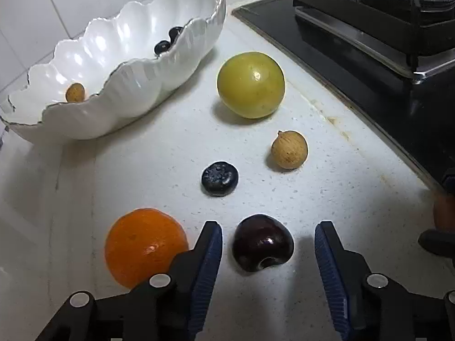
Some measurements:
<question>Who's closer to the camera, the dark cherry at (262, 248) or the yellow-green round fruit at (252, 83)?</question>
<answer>The dark cherry.</answer>
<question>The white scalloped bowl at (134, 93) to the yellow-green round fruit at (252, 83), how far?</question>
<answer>88 mm.</answer>
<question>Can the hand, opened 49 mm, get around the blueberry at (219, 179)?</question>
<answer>Yes.</answer>
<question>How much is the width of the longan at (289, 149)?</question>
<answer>22 mm.</answer>
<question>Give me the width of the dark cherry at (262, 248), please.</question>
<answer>28 mm.</answer>
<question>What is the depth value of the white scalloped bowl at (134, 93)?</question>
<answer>186 mm.</answer>
